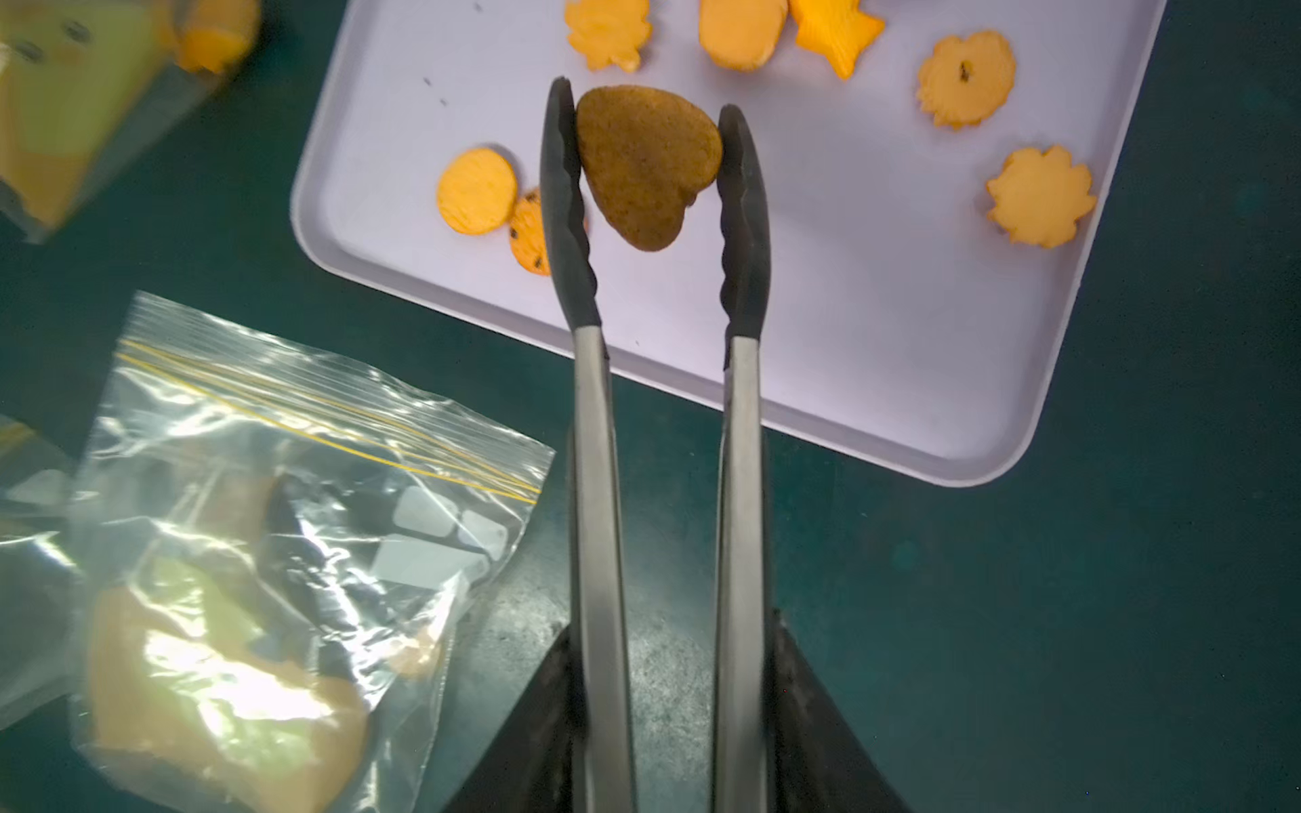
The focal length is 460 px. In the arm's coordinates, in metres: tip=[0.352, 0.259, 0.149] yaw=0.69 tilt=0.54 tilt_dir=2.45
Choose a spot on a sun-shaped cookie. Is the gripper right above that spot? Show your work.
Sun-shaped cookie: at (1041, 196)
Going straight down, the gripper lands at: (669, 656)
Error right in the picture ≈ 0.153 m
Error up in the picture ≈ 0.143 m
Picture right, in the arm's axes = (cos(yaw), sin(yaw)) = (cos(0.69), sin(0.69)) = (0.771, 0.637)
Picture up, in the arm's axes = (-sin(yaw), cos(yaw)) = (-0.637, 0.771)
Move = error right * picture right + error up * picture up = 0.153 * (0.771, 0.637) + 0.143 * (-0.637, 0.771) = (0.027, 0.208) m
New position = tip + move = (0.352, 0.259) + (0.027, 0.208) = (0.379, 0.467) m
Distance to move = sqrt(0.027^2 + 0.208^2) = 0.210 m
Lined up (within 0.02 m)? 0.210 >= 0.02, so no
